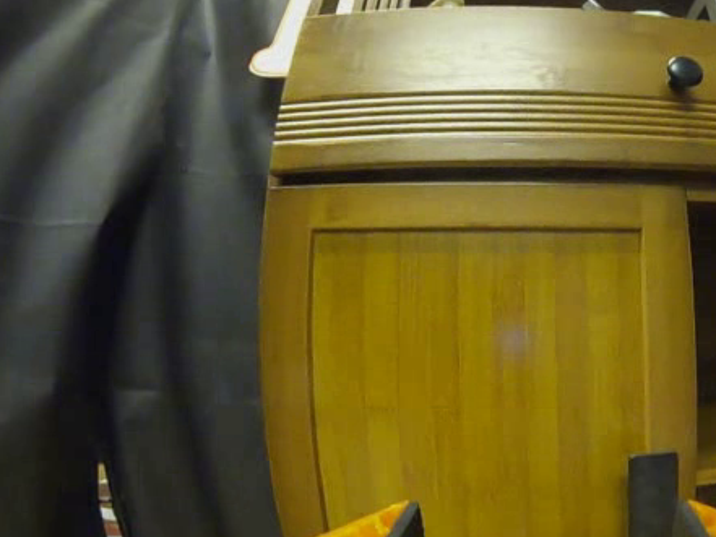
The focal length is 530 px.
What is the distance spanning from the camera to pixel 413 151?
0.305m

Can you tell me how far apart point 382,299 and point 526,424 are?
0.375 feet

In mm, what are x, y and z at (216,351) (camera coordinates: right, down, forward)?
(-217, 133, 749)

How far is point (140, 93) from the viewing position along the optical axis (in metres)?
0.699

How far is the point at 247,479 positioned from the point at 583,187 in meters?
0.679

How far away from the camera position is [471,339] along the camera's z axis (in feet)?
0.924

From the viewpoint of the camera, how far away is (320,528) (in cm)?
28.1

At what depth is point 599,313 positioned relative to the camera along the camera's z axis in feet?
0.873

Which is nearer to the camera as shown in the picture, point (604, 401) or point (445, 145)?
point (604, 401)

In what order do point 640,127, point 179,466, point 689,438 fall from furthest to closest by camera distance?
1. point 179,466
2. point 640,127
3. point 689,438

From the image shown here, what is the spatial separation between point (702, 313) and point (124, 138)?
0.825 meters

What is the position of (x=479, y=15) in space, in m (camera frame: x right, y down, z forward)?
(0.070, -0.203, 0.320)

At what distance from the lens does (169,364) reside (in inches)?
28.53

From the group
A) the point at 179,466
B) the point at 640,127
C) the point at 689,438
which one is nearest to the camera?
the point at 689,438

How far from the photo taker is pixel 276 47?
79.3 centimetres

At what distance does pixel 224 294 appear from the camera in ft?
2.488

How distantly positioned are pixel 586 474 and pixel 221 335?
597 millimetres

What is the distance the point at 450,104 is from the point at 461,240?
10.0 centimetres

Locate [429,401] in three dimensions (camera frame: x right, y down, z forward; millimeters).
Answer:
(37, 84, 282)

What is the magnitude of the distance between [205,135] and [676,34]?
70.1 centimetres

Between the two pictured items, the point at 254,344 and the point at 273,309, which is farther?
the point at 254,344

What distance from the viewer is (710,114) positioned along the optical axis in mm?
265

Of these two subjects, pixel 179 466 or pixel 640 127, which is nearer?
pixel 640 127
